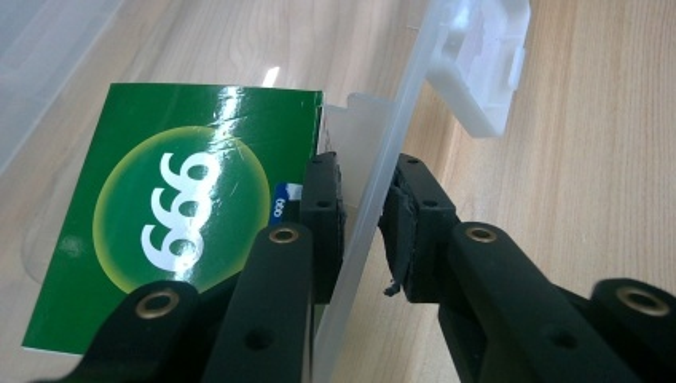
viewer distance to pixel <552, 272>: 162 mm
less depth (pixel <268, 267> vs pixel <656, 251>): Pixel <268, 267>
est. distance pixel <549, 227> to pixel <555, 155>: 40 mm
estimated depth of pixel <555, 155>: 181 mm
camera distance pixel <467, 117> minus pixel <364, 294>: -43 mm
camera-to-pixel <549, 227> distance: 169 mm
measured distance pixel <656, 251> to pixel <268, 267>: 192 mm
